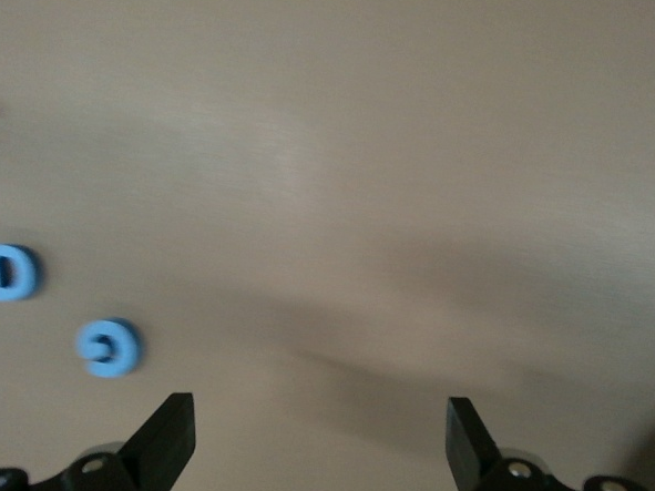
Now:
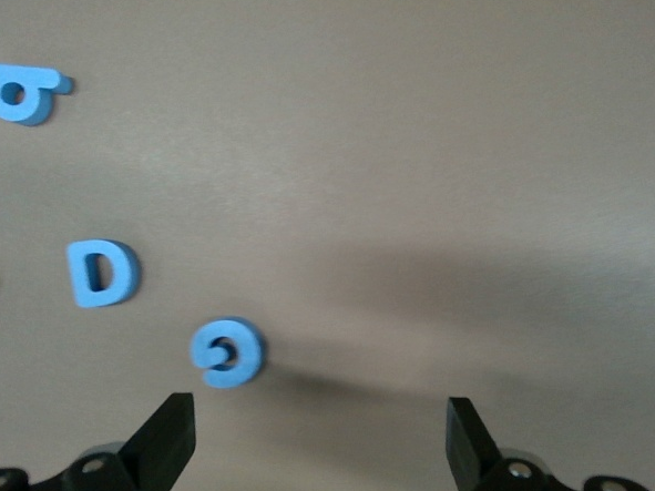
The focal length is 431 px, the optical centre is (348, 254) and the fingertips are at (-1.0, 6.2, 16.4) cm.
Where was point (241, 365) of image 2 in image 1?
[122, 359]
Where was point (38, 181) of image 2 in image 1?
out of view
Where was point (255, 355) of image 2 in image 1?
[133, 351]
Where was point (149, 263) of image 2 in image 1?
[51, 266]
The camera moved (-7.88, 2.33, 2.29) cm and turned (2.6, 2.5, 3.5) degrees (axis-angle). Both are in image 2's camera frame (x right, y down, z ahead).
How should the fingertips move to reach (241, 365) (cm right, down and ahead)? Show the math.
In image 1: (122, 359)
Lens distortion: small
Corrected for the turn = (122, 359) rotated by (-2.6, -2.5, -3.5) degrees = (102, 398)
Shift in x = 102 - 241 = -139 px
Pixels from centre = 102 - 348 = -246 px
Depth = (focal length * move right - pixels from centre * move ahead) / shift = (431 * (-7.88) - (-246) * 2.29) / (-139) = (-3396.28 - (-563.34)) / (-139) = -2832.94 / (-139) = 20.4 cm
Right of the camera = (x - centre x) * depth / focal length = (241 - 348) * 20.4 / 431 = -5.1 cm
Down from the camera = (y - centre y) * depth / focal length = (365 - 254) * 20.4 / 431 = 5.3 cm
Offset = (right, down, depth) - fingertips = (-5.1, 5.3, 20.4) - (-1.0, 6.2, 16.4) = (-4.1, -0.9, 4.0) cm
Would closing now pinch that exact spot? no
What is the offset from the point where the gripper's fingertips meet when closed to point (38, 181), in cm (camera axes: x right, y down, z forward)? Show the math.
In image 1: out of view, so can't triangulate
Depth by eye: about 20.3 cm
Right of the camera: about -14.8 cm
Down from the camera: about -3.5 cm
Offset = (right, down, depth) - fingertips = (-14.8, -3.5, 20.3) - (-1.0, 6.2, 16.4) = (-13.8, -9.7, 3.9) cm
Would closing now pinch that exact spot? no
